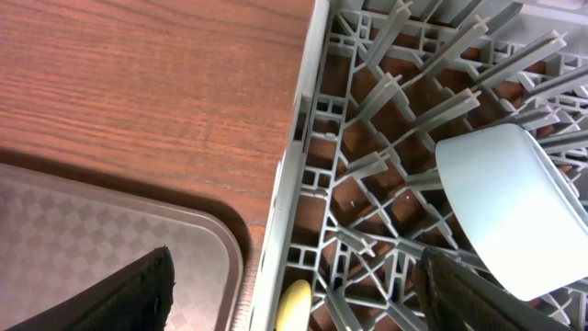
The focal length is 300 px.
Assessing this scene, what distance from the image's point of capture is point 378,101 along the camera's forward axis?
0.223 metres

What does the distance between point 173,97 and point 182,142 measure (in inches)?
1.76

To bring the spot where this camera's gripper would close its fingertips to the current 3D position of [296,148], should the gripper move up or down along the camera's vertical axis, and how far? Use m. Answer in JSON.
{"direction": "up", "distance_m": 0.044}

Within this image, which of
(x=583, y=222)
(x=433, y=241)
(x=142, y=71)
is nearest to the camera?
(x=583, y=222)

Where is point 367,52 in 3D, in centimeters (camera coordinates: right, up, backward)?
(6.8, 10.0, -26.6)

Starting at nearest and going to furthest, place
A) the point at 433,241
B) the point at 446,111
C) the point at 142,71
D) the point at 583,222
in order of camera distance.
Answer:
the point at 583,222 → the point at 446,111 → the point at 433,241 → the point at 142,71

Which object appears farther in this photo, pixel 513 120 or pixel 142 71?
pixel 142 71

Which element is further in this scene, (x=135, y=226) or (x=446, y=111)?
(x=135, y=226)

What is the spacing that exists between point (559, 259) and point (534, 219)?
0.094ft

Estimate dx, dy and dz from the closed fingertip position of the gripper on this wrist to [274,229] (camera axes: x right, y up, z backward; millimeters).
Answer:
(-9, -2, -76)

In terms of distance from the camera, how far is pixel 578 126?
265 mm

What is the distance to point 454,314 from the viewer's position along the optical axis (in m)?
0.071

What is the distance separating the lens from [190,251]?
0.262m

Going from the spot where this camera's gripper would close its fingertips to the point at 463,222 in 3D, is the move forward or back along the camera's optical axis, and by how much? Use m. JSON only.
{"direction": "forward", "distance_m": 0.076}

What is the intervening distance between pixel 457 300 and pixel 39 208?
327mm

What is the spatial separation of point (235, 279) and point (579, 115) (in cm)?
34.1

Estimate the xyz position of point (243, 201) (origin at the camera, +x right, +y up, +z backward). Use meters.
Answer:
(-0.043, -0.034, -0.271)

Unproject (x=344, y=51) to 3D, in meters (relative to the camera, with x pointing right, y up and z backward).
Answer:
(0.050, 0.105, -0.277)

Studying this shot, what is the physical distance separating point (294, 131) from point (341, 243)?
121mm

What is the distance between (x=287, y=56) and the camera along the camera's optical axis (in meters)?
0.289

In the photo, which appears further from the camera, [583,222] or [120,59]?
[120,59]

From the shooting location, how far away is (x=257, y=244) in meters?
0.266

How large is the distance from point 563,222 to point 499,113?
149 mm

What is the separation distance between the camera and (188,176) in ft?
0.893

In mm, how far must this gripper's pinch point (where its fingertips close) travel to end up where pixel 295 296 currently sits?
153

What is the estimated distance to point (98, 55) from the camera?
0.933 ft

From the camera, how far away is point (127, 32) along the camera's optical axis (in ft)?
0.944
